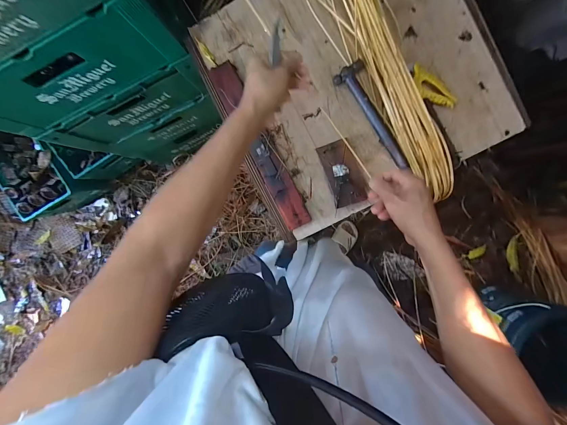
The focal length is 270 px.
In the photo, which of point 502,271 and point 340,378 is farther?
point 502,271

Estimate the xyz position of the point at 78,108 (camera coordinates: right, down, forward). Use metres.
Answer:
(-0.499, -0.253, 0.652)

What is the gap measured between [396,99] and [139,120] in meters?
0.73

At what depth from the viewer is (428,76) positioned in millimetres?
481

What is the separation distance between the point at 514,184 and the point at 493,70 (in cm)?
100.8

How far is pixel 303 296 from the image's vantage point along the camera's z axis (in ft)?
1.06

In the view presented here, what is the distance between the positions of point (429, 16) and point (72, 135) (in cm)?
89.9

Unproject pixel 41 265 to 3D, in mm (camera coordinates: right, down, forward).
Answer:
(-1357, 298, 1499)

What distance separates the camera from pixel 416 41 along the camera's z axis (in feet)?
1.61

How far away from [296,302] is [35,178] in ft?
4.59

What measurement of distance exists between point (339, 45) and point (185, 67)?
1.334 feet

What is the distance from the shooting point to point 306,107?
52.4 centimetres

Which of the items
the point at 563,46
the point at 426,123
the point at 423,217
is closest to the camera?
the point at 423,217

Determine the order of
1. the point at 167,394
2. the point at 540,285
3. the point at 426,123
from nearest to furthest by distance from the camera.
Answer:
the point at 167,394 < the point at 426,123 < the point at 540,285

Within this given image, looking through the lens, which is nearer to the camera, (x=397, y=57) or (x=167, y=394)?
(x=167, y=394)

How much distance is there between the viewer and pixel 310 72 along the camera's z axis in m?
0.52

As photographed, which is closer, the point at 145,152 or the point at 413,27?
the point at 413,27

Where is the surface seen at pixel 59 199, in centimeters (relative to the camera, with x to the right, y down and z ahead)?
(-94.1, -5.6, 112.2)

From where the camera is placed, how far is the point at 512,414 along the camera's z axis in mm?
270

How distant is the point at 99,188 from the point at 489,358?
1.58 meters

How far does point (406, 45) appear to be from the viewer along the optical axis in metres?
0.49

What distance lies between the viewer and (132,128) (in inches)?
32.86

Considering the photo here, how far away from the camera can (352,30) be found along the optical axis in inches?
19.10
